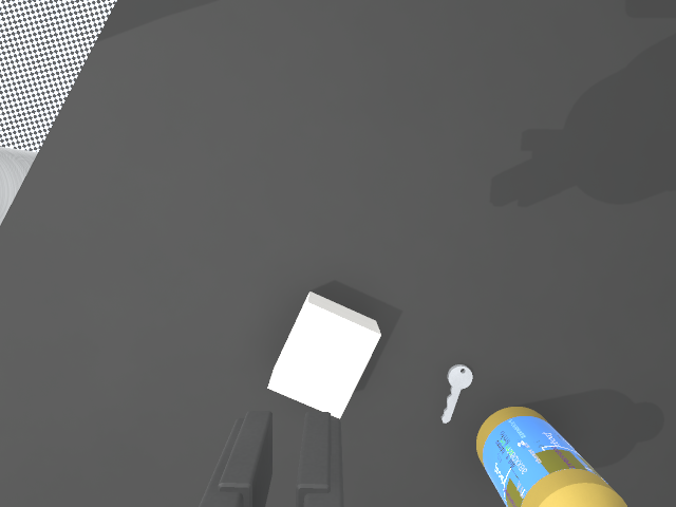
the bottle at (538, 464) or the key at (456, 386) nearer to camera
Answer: The bottle
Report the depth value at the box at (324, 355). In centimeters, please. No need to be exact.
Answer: 29 cm
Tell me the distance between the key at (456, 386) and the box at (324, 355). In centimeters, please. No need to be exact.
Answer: 11 cm
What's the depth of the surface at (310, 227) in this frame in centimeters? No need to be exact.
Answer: 32 cm
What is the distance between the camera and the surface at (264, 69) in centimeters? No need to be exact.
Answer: 30 cm
